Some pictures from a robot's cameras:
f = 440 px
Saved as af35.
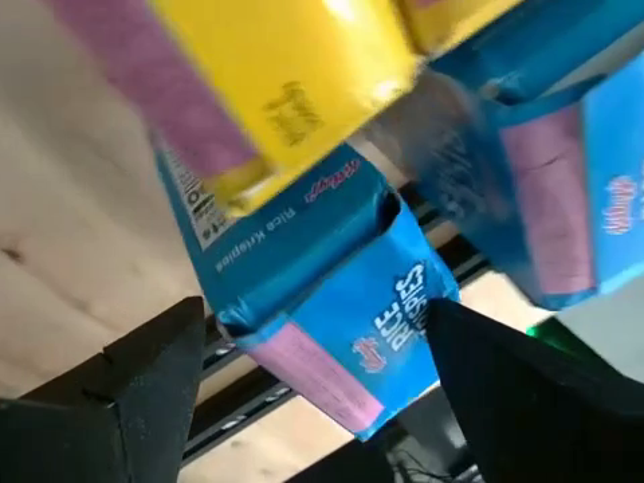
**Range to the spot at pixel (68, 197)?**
7.0 inches

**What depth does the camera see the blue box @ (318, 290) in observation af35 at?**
3.6 inches

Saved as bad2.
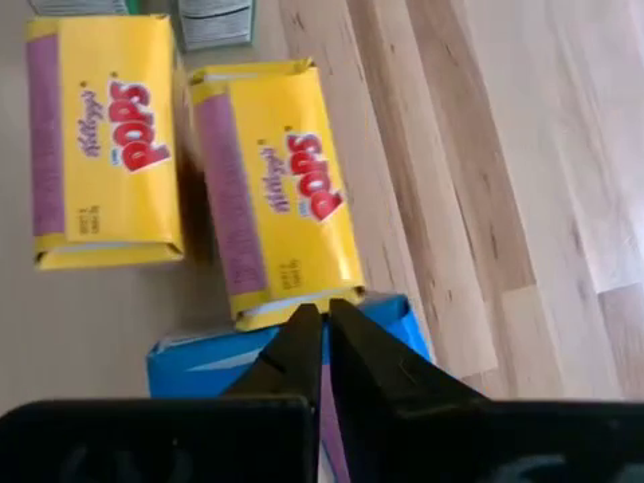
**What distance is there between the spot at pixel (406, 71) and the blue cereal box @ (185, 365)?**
10.9 inches

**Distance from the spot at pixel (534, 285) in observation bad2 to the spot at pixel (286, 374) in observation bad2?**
12.0 inches

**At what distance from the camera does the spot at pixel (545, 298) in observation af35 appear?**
4.6 inches

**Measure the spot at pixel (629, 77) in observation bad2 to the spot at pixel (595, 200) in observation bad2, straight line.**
4.1 inches

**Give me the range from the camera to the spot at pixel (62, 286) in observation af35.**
7.7 inches

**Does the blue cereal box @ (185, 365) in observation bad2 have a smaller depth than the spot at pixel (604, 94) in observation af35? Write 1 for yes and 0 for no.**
0

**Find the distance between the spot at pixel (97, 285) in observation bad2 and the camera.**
10.4 inches

